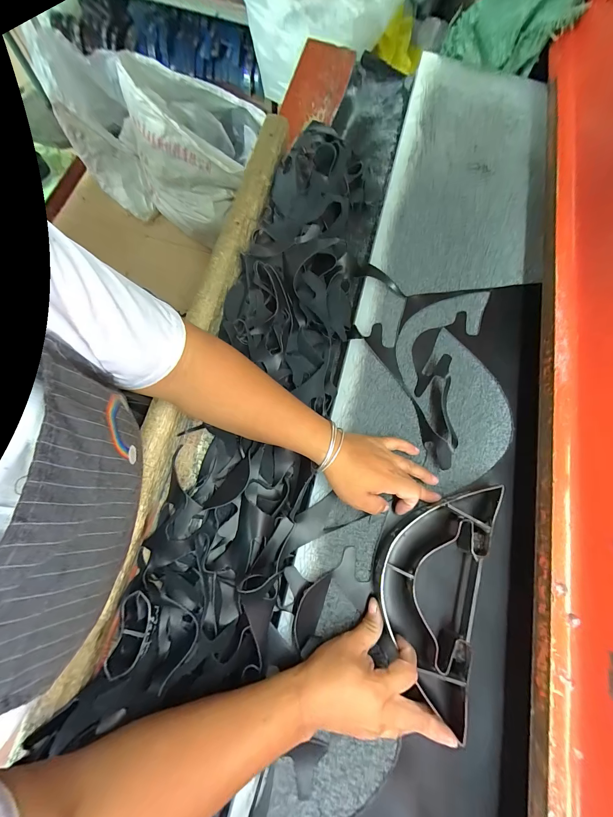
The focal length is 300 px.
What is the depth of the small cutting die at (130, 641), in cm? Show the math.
Endpoints: (141, 590), (113, 680)
Actual size: about 10.2 cm
Size in the image = sqrt((141 - 113)^2 + (680 - 590)^2) = 94 px
Distance = focal length * actual size / size in the image = 300 * 10.2 / 94 = 32.6 cm
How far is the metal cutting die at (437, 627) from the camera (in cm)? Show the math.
Endpoints: (500, 486), (460, 747)
Actual size: about 31.5 cm
Size in the image = sqrt((500 - 460)^2 + (747 - 486)^2) = 264 px
Distance = focal length * actual size / size in the image = 300 * 31.5 / 264 = 35.8 cm
